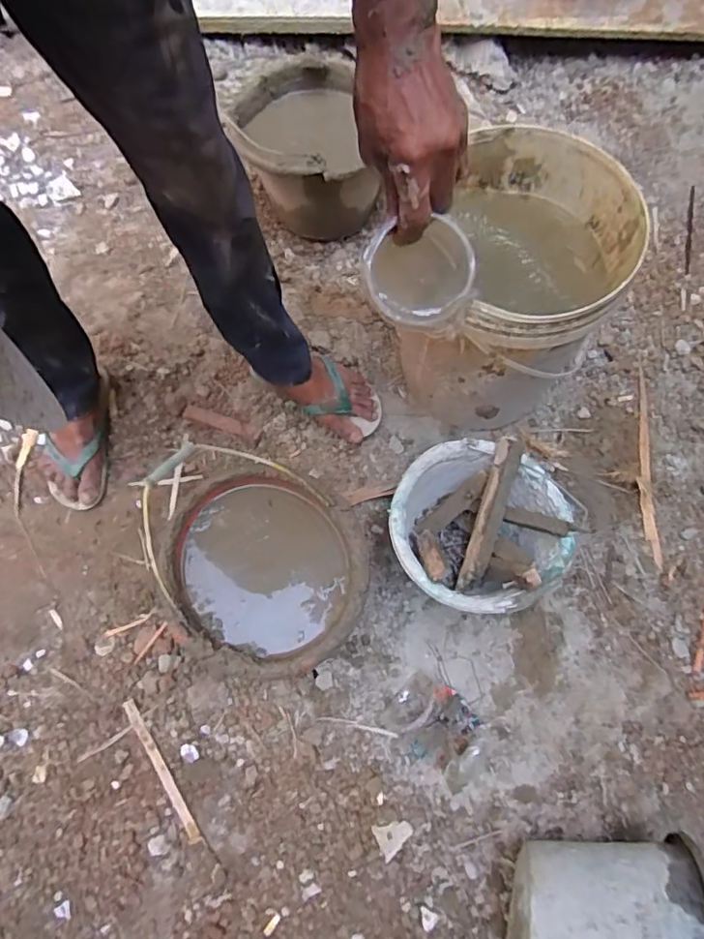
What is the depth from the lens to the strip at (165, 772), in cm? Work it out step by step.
Edge pixels: (126, 701), (197, 843)
True size across the view ≈ 24.8 cm
Size in the image = √((197 − 126)² + (843 − 701)²) = 159 px
Focal length ≈ 560 px
Distance from the camera = focal length × true size / size in the image = 560 × 24.8 / 159 = 87.3 cm
